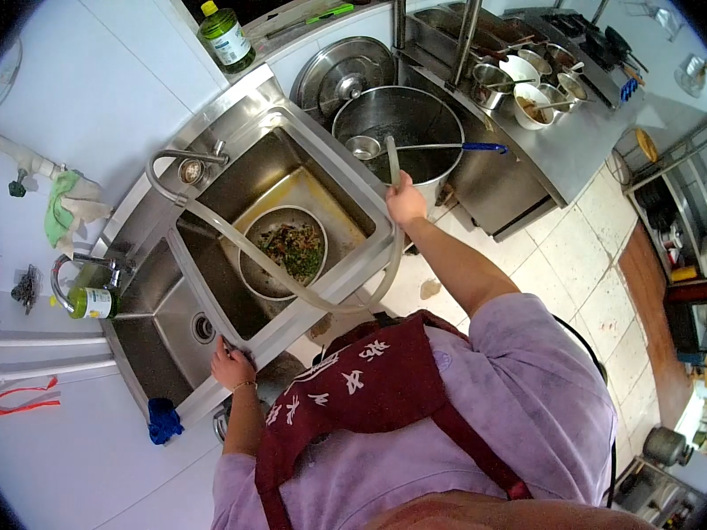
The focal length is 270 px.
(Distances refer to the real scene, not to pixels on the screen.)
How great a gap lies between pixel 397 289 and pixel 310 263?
77.9cm

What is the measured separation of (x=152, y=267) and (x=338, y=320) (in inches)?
37.81

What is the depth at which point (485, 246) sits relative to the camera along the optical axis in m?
1.432

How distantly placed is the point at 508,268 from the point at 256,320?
1327mm

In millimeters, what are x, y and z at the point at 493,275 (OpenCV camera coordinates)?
(201, 13, 354)

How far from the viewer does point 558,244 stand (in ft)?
4.536

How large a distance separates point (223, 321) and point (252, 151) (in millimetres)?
464

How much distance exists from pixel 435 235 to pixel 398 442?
34.0 cm

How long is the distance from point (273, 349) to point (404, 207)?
1.354ft

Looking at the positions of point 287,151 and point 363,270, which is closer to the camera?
point 363,270

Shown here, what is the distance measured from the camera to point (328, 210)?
0.843 metres

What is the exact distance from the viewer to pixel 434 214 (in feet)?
4.833

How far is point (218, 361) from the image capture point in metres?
0.533

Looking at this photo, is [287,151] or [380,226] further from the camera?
[287,151]

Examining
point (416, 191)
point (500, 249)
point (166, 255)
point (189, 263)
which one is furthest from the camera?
point (500, 249)

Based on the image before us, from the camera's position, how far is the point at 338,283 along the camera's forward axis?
57.9 cm

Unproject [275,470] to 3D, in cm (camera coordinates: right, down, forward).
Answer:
(-7.7, 19.6, 19.9)

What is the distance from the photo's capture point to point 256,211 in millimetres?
885

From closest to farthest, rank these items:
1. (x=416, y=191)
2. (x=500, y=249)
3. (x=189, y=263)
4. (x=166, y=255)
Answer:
1. (x=416, y=191)
2. (x=189, y=263)
3. (x=166, y=255)
4. (x=500, y=249)

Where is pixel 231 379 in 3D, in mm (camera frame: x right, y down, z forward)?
(-279, 258, 534)

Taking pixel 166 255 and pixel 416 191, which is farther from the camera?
pixel 166 255

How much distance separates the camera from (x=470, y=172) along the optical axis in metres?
1.066

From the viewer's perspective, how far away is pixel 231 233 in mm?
501
